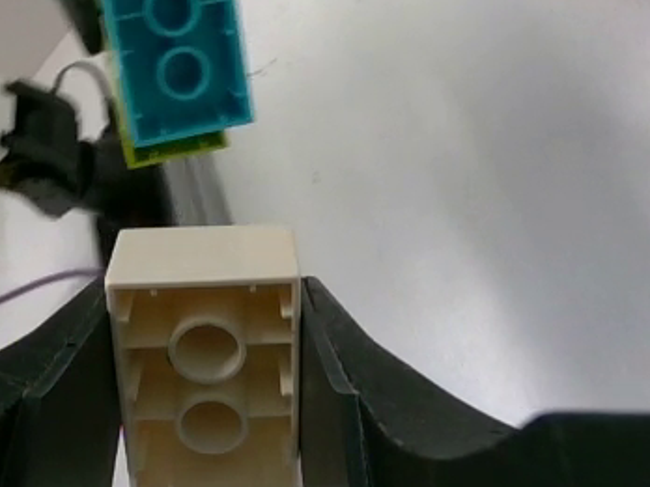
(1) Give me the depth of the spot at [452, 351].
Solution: 40.8 cm
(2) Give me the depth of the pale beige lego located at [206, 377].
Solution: 12.2 cm
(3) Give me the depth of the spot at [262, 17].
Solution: 58.9 cm
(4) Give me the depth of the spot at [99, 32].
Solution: 19.9 cm
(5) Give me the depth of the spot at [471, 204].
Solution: 41.9 cm
